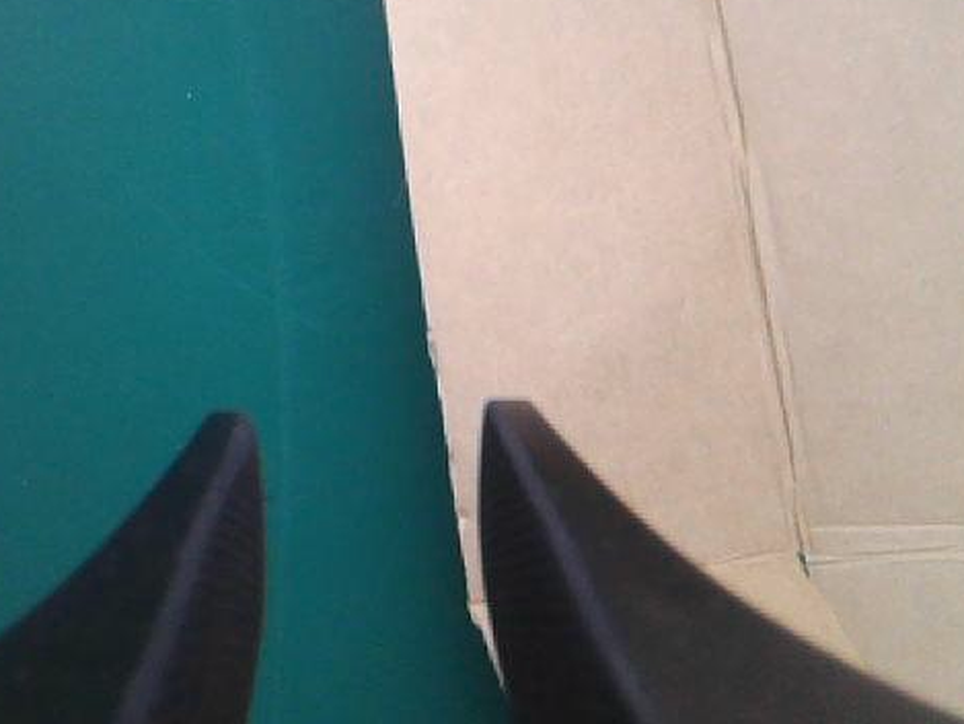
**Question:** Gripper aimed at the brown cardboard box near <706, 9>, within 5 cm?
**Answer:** Nope

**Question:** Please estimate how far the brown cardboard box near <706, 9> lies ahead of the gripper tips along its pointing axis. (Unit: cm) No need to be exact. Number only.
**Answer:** 23

